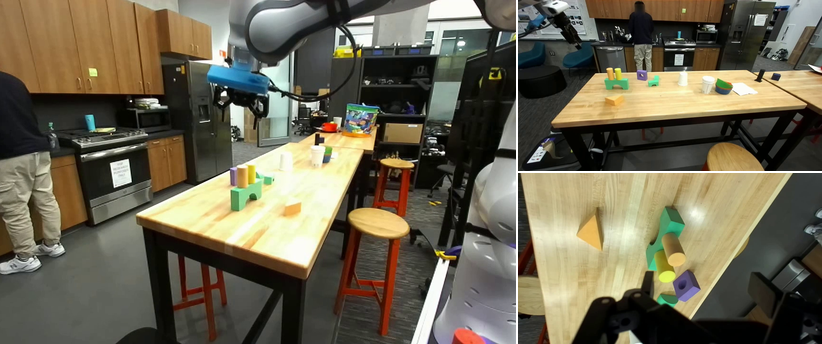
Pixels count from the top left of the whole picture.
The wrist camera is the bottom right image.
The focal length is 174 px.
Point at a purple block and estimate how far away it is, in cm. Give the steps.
Pixel: (689, 287)
Edge pixels: (675, 294), (696, 278)
Size in the image = √((696 − 675)² + (294 − 278)²) = 26 px
Actual size ≈ 8.8 cm
Distance = focal length × actual size ÷ size in the image = 174 × 8.8 ÷ 26 = 58.9 cm
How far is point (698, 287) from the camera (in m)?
0.55
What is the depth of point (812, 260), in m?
2.10
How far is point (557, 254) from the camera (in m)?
0.46
